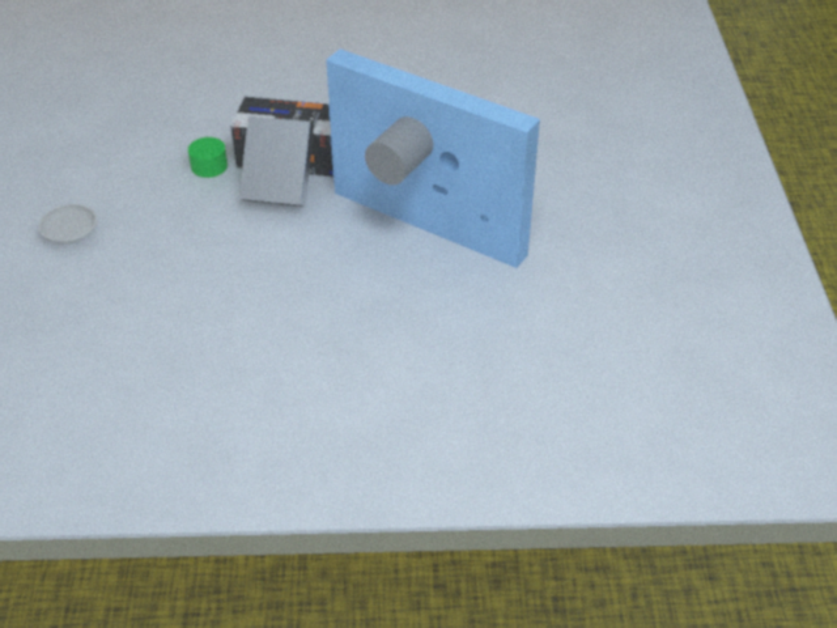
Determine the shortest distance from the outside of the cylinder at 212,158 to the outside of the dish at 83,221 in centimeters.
About 11.1 centimetres.
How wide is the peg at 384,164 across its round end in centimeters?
About 4.3 centimetres.
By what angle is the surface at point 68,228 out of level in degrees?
About 0°.
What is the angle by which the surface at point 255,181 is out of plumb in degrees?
About 45°.
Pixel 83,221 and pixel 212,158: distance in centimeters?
About 14.1 centimetres.
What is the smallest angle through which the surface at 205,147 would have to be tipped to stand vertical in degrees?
About 90°.
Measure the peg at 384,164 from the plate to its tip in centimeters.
About 4.7 centimetres.
